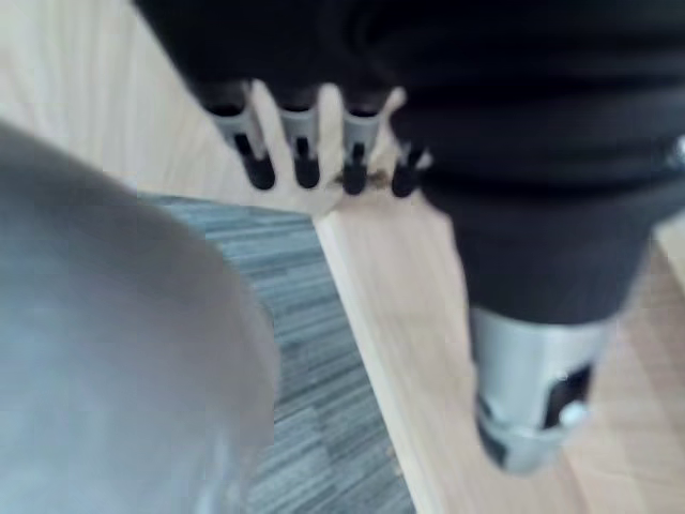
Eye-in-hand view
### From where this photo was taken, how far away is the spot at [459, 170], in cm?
about 5.2 centimetres

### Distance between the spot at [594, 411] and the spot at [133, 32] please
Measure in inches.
about 27.2 inches

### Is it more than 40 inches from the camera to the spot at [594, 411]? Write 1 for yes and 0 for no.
0

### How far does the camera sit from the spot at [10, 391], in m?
about 0.039 metres

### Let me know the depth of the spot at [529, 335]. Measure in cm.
about 5.3 centimetres

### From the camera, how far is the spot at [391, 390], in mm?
about 534 millimetres

